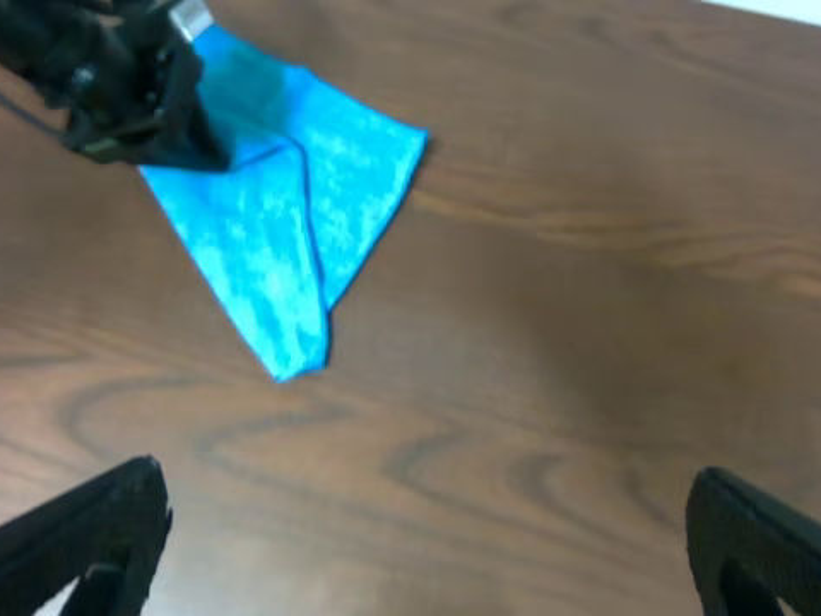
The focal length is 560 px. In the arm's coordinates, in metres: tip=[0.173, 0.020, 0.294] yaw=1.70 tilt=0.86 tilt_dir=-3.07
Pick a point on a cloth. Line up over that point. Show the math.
Cloth: at (281, 221)
Going straight down, the gripper lands at: (393, 547)
Gap right in the image ≈ -0.098 m
Gap up in the image ≈ 0.242 m
Image right, in the arm's axes = (cos(yaw), sin(yaw)) = (cos(1.70), sin(1.70)) = (-0.129, 0.992)
Image up, in the arm's axes = (-sin(yaw), cos(yaw)) = (-0.992, -0.129)
Move = gap right × image right + gap up × image up = -0.098 × (-0.129, 0.992) + 0.242 × (-0.992, -0.129) = (-0.227, -0.128) m
Target = tip + move = (0.173, 0.020) + (-0.227, -0.128) = (-0.054, -0.108) m
Length of the move = √((-0.227)² + (-0.128)²) = 0.261 m
Lined up already (within 0.02 m)? 0.261 ≥ 0.02, so no
